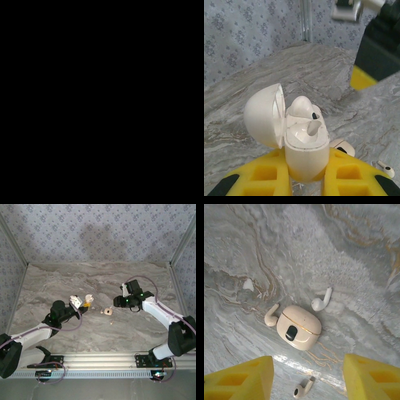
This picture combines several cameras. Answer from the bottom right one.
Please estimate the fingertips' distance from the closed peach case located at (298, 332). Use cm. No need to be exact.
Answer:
The closed peach case located at (298, 332) is 9 cm away.
